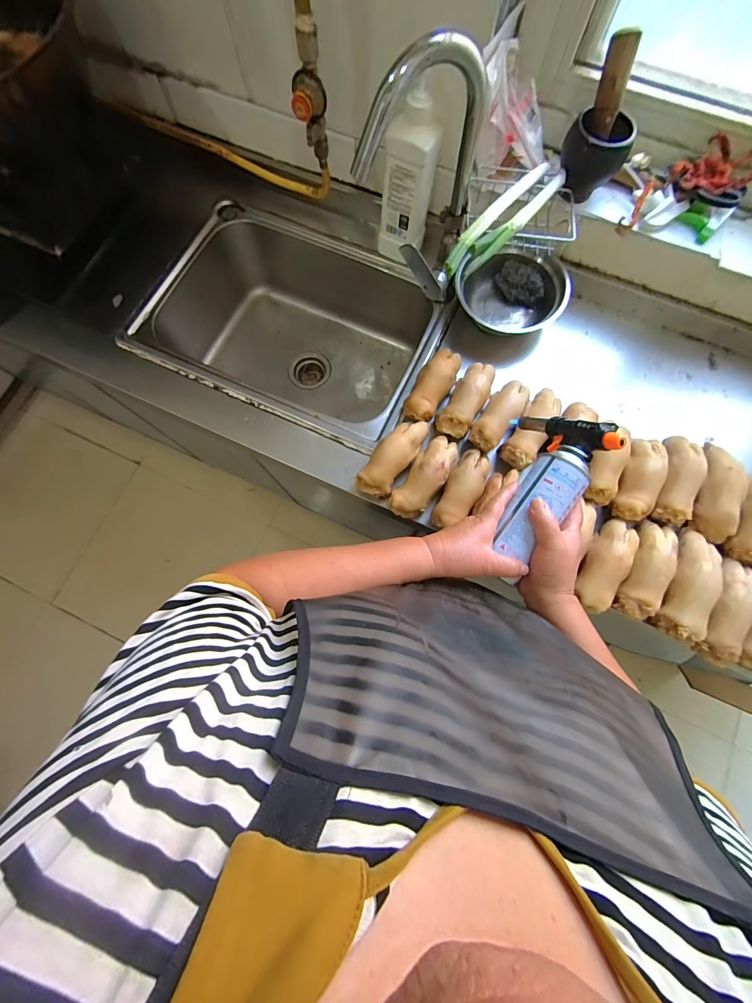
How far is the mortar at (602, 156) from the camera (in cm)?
58.7
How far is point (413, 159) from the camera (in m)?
0.61
